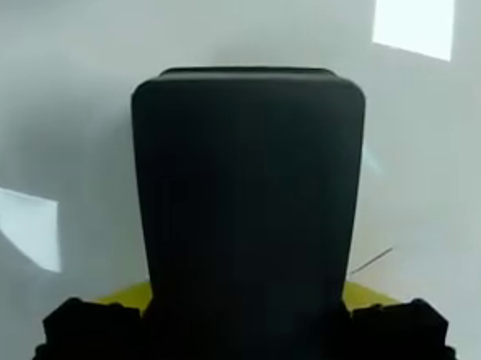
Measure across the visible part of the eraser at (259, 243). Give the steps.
Physical size: about 4.9 cm
Endpoints: (145, 243), (349, 243)
Size in pixels = 349 - 145 = 204 px
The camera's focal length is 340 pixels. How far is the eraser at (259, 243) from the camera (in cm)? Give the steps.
Distance from the camera = focal length * physical size / size in pixels = 340 * 4.9 / 204 = 8.2 cm
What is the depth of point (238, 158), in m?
0.07
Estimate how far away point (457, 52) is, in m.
0.10
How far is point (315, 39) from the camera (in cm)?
10.0
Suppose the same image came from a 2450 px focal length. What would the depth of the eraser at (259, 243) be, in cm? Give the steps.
Distance from the camera = focal length * physical size / size in pixels = 2450 * 4.9 / 204 = 58.8 cm
